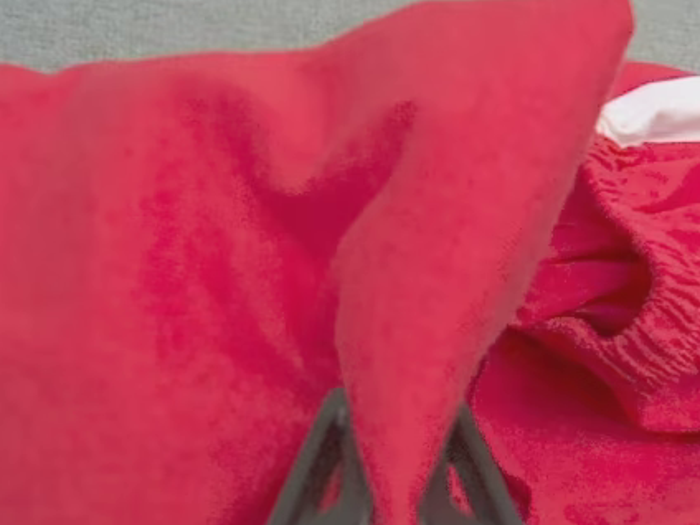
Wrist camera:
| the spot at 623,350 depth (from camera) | 17 cm |
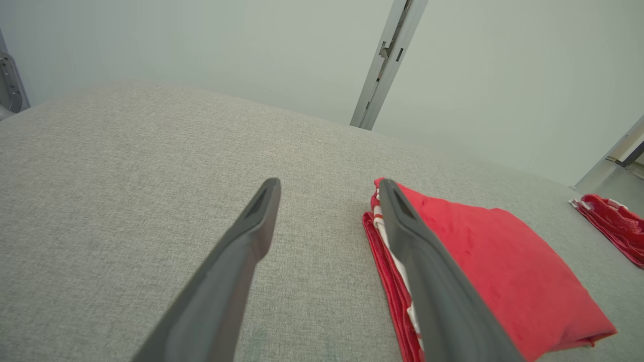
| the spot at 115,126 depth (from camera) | 27 cm |
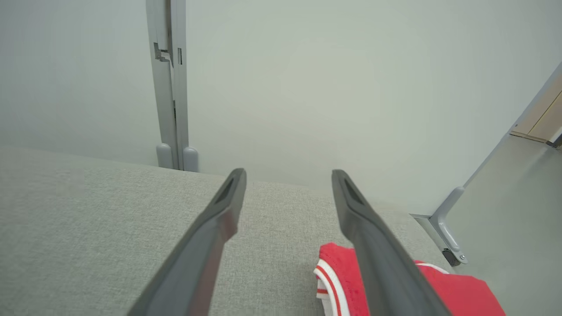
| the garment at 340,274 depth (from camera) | 18 cm |
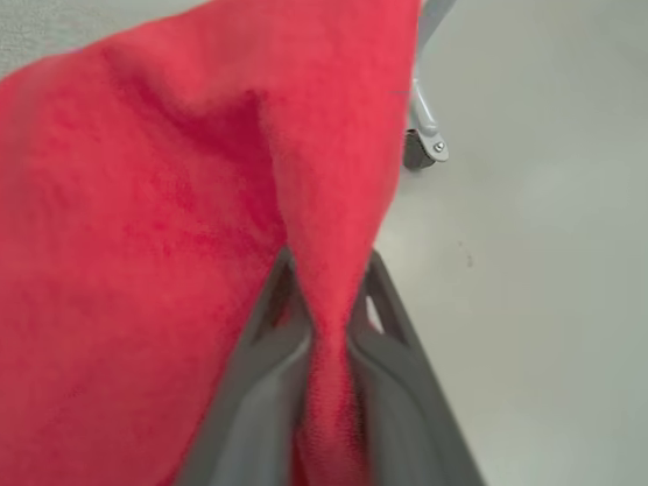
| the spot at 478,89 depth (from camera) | 101 cm |
